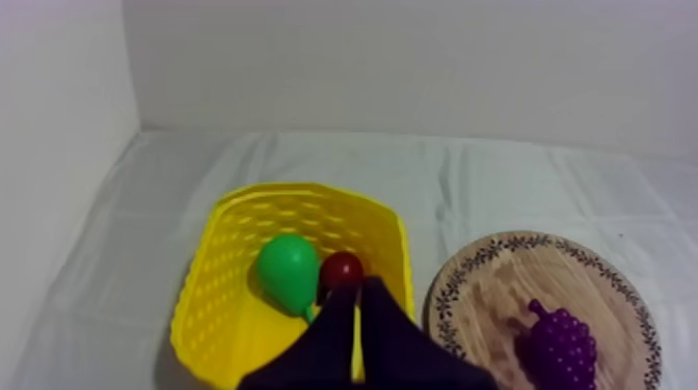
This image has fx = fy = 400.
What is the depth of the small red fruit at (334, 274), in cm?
43.4
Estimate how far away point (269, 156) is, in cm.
67.2
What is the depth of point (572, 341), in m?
0.357
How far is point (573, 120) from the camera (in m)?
0.717
